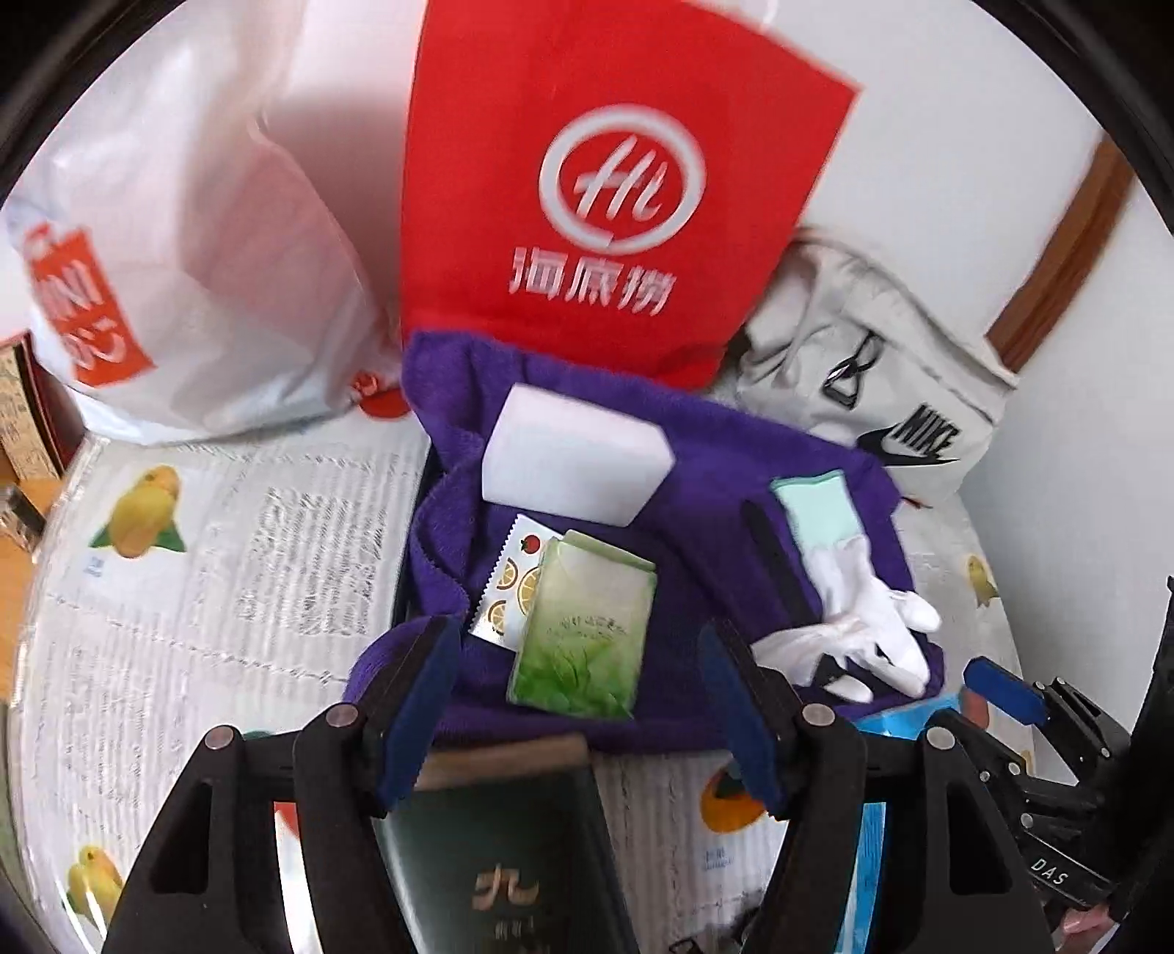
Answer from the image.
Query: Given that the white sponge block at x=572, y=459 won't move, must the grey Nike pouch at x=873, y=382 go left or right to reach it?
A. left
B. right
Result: A.
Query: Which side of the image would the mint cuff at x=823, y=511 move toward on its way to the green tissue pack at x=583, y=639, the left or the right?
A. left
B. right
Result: A.
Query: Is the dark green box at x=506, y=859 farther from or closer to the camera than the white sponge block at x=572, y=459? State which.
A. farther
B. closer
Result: B.
